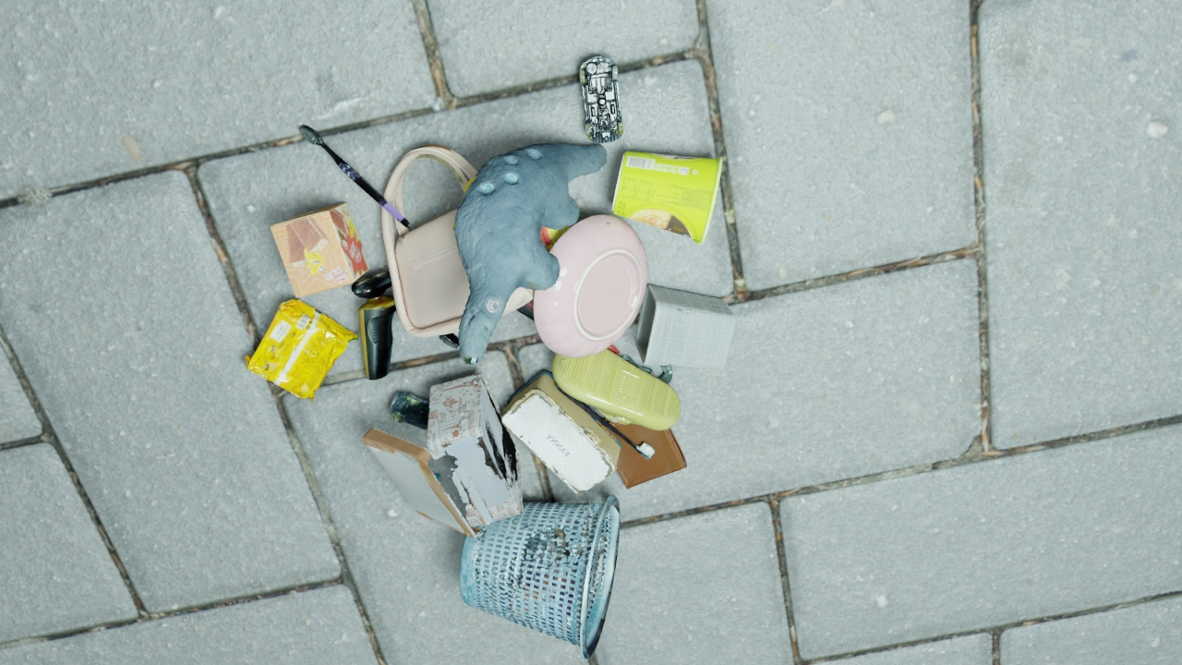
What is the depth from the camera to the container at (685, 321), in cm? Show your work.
Opposite edges: (637, 326), (735, 326)
Actual span across the line of sight ≈ 13.2 cm
Apparent span = 735 − 637 = 98 px
Focal length ≈ 850 px
Distance from the camera = focal length × actual span / apparent span = 850 × 13.2 / 98 = 114.5 cm
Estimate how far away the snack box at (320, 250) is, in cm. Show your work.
Opposite edges: (282, 263), (359, 239)
Actual span across the line of sight ≈ 10.3 cm
Apparent span = √((359 − 282)² + (263 − 239)²) = 81 px
Distance from the camera = focal length × actual span / apparent span = 850 × 10.3 / 81 = 108.1 cm
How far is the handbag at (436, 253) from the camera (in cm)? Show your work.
Opposite edges: (427, 145), (506, 313)
Actual span across the line of sight ≈ 23.5 cm
Apparent span = √((506 − 427)² + (313 − 145)²) = 186 px
Distance from the camera = focal length × actual span / apparent span = 850 × 23.5 / 186 = 107.4 cm
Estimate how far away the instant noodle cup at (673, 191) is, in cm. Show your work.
Opposite edges: (617, 179), (715, 201)
Actual span across the line of sight ≈ 12.7 cm
Apparent span = √((715 − 617)² + (201 − 179)²) = 100 px
Distance from the camera = focal length × actual span / apparent span = 850 × 12.7 / 100 = 108.0 cm
